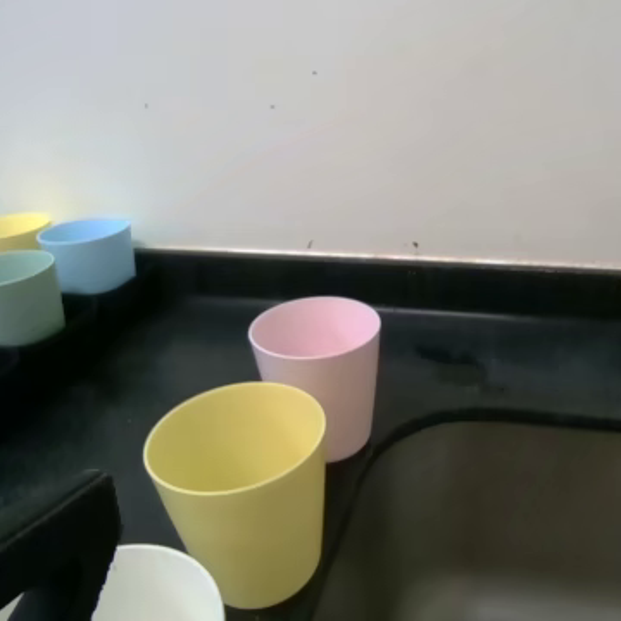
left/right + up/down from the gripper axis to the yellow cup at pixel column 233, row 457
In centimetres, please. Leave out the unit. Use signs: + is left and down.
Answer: 8.1, 12.0
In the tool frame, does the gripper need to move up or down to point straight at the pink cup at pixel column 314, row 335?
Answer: down
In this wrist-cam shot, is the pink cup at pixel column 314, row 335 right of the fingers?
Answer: No.
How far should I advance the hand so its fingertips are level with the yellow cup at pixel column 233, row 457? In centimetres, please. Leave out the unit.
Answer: 14.4
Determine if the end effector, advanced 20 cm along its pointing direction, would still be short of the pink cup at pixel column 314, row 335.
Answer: Yes.
